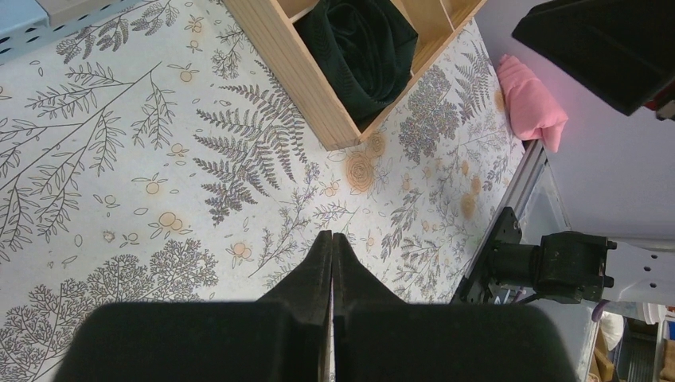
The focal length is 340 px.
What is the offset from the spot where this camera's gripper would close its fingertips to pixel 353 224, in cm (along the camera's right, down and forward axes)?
(1.6, 1.3, 21.0)

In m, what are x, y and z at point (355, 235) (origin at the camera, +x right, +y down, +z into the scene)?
(0.017, 0.043, 0.360)

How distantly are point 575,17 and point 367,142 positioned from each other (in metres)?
0.218

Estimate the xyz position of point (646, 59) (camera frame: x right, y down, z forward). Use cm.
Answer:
(16.2, -7.1, 17.9)

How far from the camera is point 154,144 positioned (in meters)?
0.242

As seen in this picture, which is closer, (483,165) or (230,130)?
(230,130)

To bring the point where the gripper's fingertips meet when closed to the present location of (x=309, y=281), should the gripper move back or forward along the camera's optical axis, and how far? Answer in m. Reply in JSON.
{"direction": "back", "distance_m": 0.059}

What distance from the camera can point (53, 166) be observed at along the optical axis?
0.205 metres

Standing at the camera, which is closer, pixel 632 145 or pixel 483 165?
pixel 483 165

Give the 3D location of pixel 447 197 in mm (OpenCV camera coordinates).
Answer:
(150, 4, 473)

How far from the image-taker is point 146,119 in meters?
0.239

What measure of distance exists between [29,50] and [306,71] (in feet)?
0.572

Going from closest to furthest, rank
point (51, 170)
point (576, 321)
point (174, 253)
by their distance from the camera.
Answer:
1. point (51, 170)
2. point (174, 253)
3. point (576, 321)

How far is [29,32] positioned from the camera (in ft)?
0.573

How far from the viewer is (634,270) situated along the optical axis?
0.390m

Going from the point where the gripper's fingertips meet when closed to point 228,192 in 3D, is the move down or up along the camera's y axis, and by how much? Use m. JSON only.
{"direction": "up", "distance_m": 0.021}

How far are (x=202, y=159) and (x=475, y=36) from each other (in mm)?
492

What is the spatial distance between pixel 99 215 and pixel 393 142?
298 mm

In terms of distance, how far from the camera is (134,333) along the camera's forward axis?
32mm

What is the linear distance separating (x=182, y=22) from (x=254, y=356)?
292 mm

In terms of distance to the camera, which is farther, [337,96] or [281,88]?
[281,88]

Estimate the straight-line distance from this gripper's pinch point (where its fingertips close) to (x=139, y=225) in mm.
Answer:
158

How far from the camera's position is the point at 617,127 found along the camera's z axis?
598mm

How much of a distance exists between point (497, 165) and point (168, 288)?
52.1cm

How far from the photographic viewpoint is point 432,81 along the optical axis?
1.525 ft

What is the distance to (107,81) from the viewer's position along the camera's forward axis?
225 millimetres

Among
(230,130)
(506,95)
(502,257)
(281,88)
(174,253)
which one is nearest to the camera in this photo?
(174,253)
